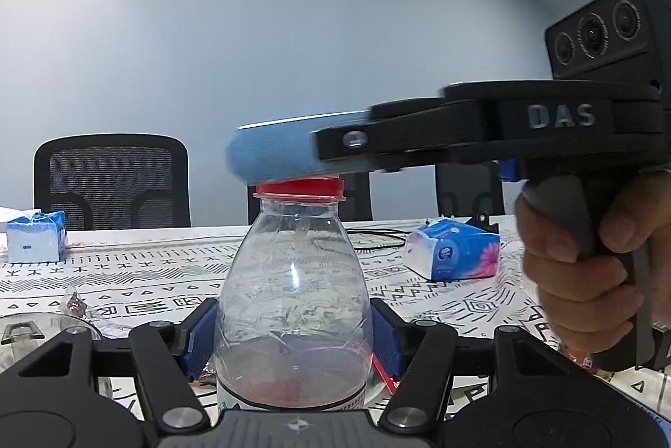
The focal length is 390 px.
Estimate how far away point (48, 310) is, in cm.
37.4
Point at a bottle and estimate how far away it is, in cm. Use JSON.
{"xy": [294, 327], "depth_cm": 11.7}
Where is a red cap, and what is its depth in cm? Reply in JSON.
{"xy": [311, 190], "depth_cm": 12.4}
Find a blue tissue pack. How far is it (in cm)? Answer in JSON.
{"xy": [446, 250], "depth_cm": 55.5}
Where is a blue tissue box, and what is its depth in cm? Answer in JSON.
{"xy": [37, 238], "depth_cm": 54.3}
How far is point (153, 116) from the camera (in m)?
1.57
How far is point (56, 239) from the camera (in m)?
0.56
